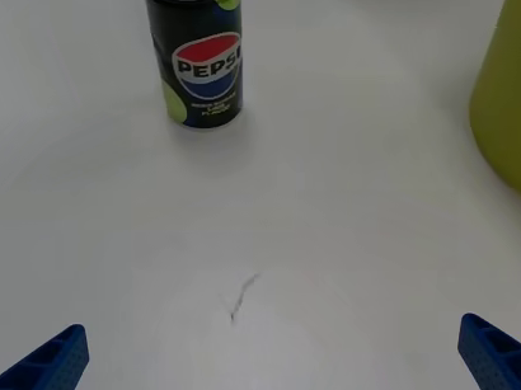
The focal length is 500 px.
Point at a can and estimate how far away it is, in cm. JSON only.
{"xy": [192, 1], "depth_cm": 24.8}
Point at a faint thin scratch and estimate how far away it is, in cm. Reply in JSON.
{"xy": [234, 311], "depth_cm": 25.9}
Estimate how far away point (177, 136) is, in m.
0.32
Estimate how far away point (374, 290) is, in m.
0.27
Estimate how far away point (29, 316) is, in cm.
24.7
